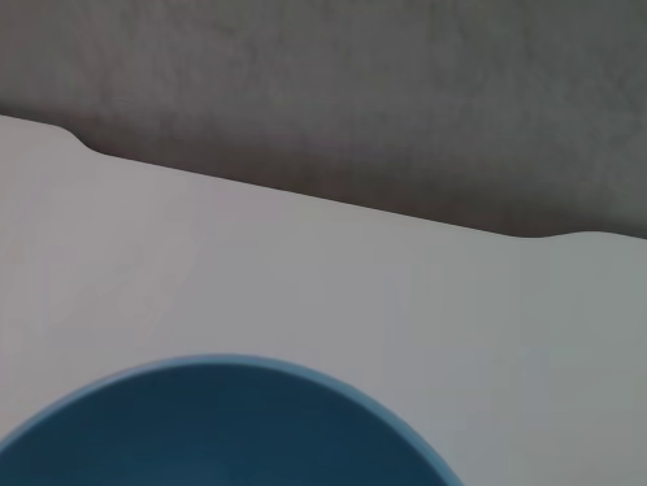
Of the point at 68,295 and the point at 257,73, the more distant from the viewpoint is the point at 257,73.
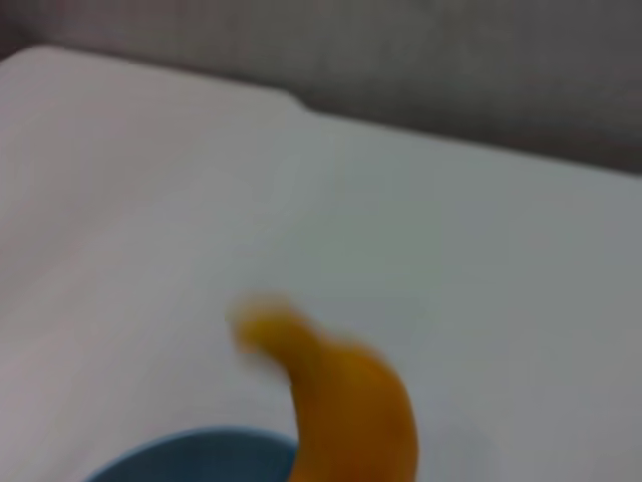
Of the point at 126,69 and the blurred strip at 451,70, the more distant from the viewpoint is the point at 126,69.
